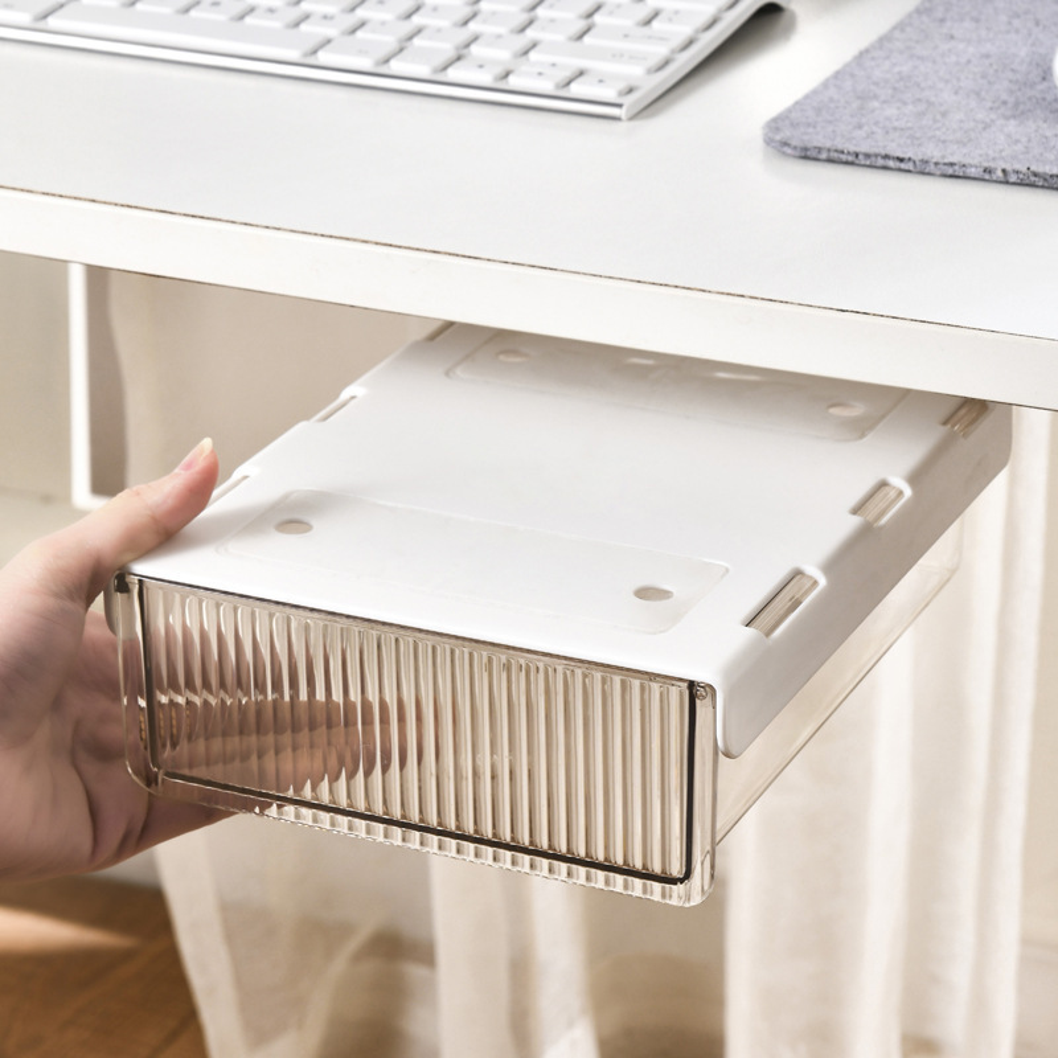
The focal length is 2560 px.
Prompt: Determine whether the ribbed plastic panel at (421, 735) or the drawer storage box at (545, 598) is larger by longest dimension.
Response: The drawer storage box.

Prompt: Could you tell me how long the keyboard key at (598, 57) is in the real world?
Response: 0.04 m.

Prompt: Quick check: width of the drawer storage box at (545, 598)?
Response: 0.16 m.

